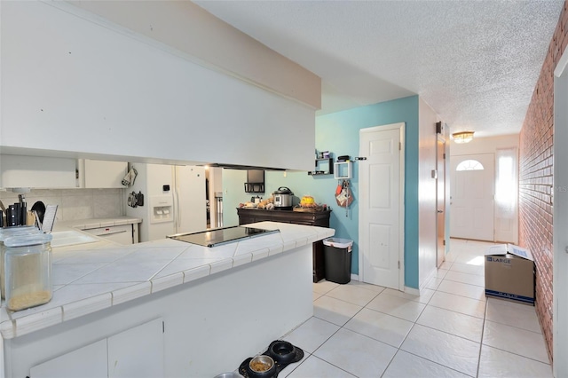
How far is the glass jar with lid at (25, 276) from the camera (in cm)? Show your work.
Edge pixels: (28, 234), (28, 308)
True size: about 25.7 cm
Size in pixels = 308 - 234 = 74 px
Focal length: about 270 px
Distance = focal length * true size / size in pixels = 270 * 25.7 / 74 = 93.8 cm
